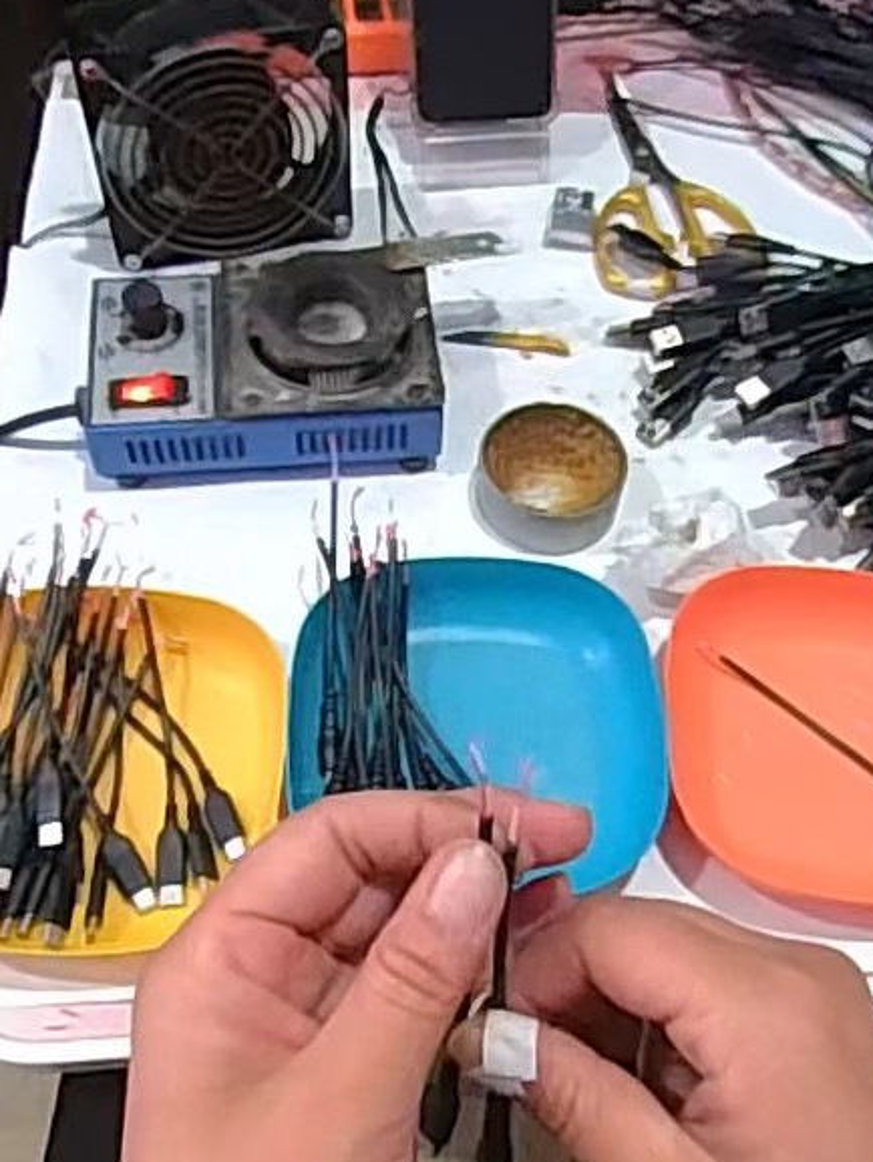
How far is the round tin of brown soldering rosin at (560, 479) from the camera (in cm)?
54.2
